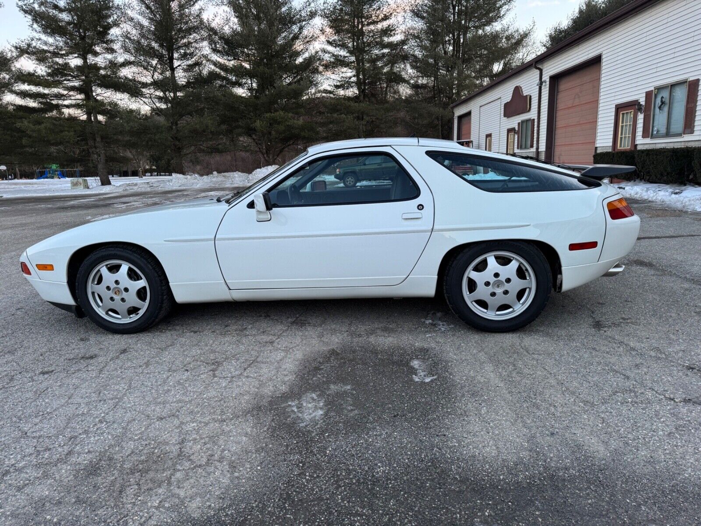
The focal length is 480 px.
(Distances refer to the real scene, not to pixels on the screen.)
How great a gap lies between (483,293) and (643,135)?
13.4 m

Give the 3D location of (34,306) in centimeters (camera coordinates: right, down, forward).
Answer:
(-306, 42, 464)

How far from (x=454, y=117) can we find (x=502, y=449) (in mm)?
34411

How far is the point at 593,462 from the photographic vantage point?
211cm

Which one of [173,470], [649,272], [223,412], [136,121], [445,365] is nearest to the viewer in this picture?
[173,470]

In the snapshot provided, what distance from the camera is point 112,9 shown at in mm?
28375

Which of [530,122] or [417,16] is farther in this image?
[417,16]

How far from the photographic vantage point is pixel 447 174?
352cm

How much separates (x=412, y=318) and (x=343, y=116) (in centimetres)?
3017

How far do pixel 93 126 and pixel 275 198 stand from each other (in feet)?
98.2

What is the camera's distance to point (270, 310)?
4285mm

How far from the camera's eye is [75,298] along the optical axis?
3760mm

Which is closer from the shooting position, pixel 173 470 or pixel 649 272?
pixel 173 470

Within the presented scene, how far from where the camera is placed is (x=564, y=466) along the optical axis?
2.09 metres

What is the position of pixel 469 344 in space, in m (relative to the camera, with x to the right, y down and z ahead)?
(0.85, 0.58, 3.39)

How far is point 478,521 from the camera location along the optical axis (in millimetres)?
1796

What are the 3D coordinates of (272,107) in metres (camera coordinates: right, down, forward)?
(-4.99, -9.99, 30.73)

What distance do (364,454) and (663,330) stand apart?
2.60 meters

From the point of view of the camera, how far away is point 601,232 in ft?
11.4

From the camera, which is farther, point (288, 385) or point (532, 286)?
point (532, 286)

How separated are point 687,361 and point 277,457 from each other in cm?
257

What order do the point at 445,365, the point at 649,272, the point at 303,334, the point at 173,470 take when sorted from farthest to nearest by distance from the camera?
the point at 649,272
the point at 303,334
the point at 445,365
the point at 173,470

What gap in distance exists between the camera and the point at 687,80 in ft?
40.2
